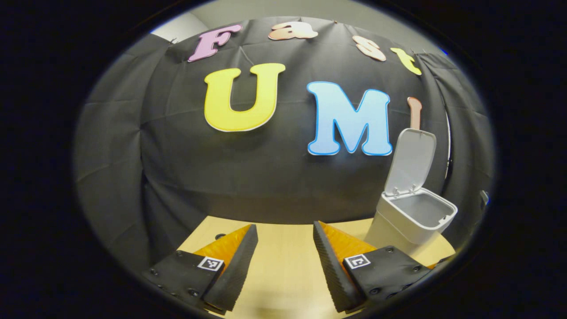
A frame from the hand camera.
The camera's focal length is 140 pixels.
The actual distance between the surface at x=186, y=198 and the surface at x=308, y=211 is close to 590 mm.
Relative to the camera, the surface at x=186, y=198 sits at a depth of 561 mm.
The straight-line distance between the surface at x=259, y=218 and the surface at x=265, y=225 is 72 mm.
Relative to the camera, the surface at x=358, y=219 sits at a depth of 605 mm.
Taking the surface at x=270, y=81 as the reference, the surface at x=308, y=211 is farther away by 127 mm.
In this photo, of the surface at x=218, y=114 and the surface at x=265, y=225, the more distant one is the surface at x=265, y=225.
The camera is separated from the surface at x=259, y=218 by 600 mm.
